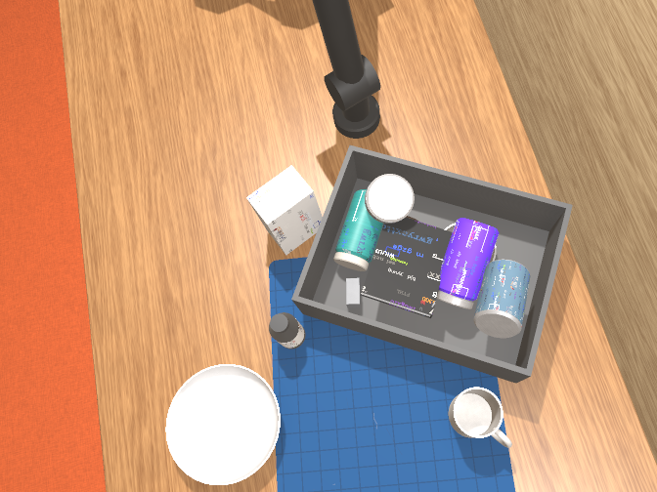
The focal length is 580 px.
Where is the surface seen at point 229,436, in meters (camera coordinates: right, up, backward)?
(-0.173, -0.334, -1.023)

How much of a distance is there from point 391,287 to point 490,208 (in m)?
0.26

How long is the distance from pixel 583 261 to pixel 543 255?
1.462ft

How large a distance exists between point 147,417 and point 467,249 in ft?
2.10

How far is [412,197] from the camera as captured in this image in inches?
39.39

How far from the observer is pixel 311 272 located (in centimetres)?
100.9

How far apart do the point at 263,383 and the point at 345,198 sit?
0.37m

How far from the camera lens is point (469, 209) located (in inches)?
43.44

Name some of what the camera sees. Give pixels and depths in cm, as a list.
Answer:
- bowl [223,425]: 103.1 cm
- can [503,299]: 88.0 cm
- mug [478,415]: 98.4 cm
- box [287,209]: 96.6 cm

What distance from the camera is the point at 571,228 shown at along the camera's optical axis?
57.26 inches

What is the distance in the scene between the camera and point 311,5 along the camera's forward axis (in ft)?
4.27

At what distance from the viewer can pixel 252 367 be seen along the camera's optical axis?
1.06 m

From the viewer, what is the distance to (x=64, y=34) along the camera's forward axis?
135.4 cm

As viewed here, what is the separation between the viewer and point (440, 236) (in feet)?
3.37

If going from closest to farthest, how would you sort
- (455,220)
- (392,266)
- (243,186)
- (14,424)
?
(392,266)
(455,220)
(243,186)
(14,424)

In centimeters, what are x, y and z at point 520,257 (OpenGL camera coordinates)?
(35.8, -2.1, -106.3)

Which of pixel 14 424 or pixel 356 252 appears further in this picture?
pixel 14 424

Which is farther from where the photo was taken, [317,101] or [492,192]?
[317,101]
